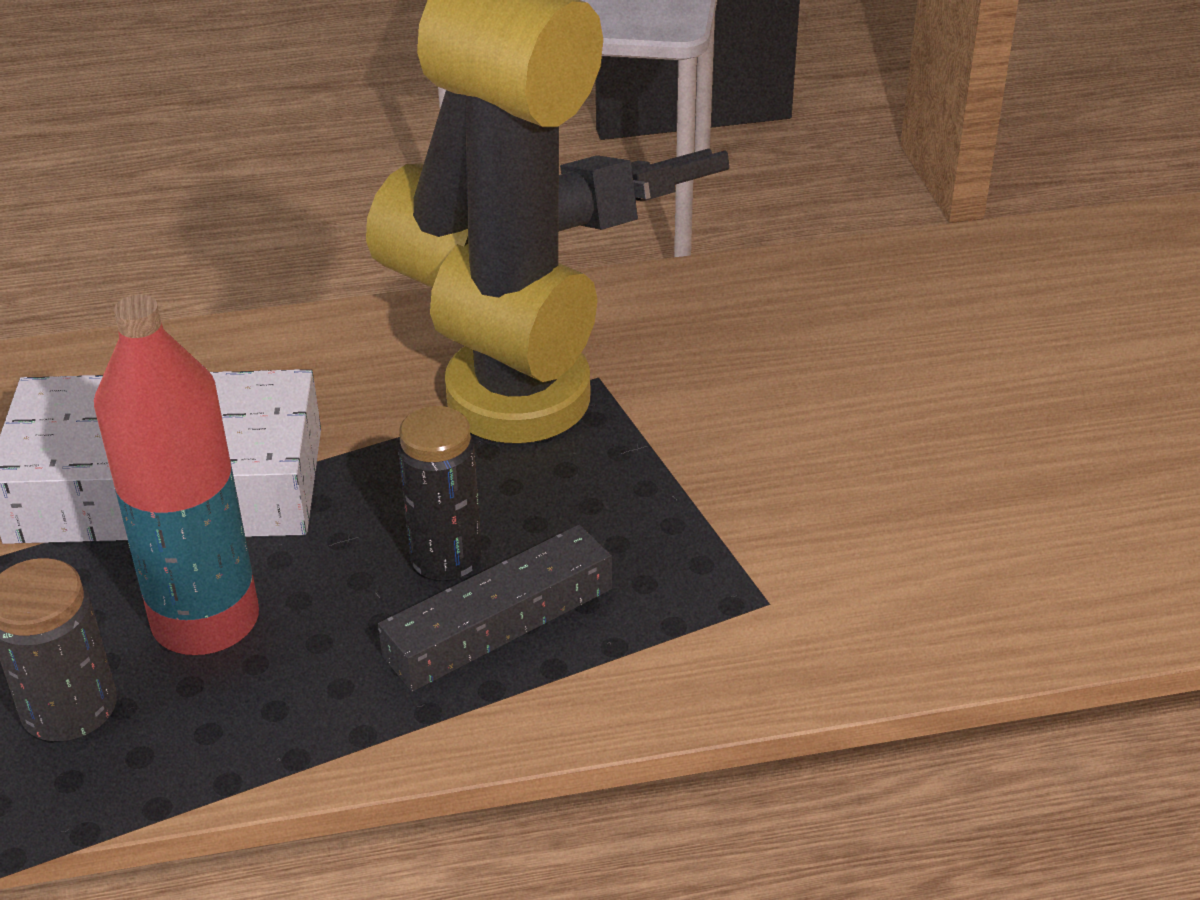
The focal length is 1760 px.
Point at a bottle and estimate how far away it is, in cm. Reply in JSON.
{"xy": [175, 486], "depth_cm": 129.1}
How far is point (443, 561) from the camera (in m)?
1.444
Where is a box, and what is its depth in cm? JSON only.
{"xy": [495, 607], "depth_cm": 138.8}
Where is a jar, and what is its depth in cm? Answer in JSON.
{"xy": [53, 651], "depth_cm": 127.3}
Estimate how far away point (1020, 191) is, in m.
3.182
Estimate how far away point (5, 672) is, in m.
1.302
